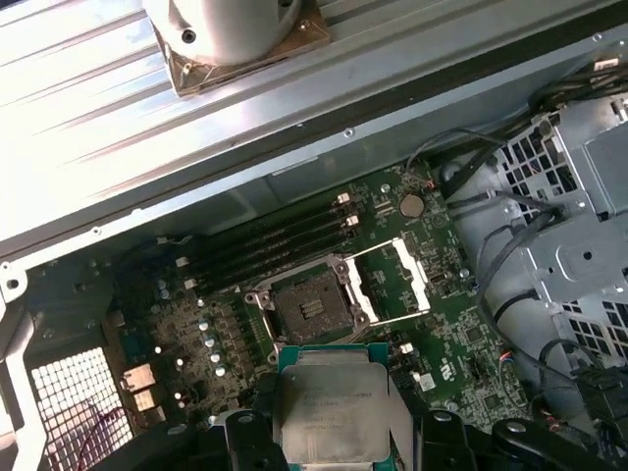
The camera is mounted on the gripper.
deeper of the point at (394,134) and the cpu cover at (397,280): cpu cover at (397,280)
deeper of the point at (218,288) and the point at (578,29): point at (218,288)
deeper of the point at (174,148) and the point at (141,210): point at (174,148)
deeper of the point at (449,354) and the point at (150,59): point at (150,59)
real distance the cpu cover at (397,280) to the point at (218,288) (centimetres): 15.7
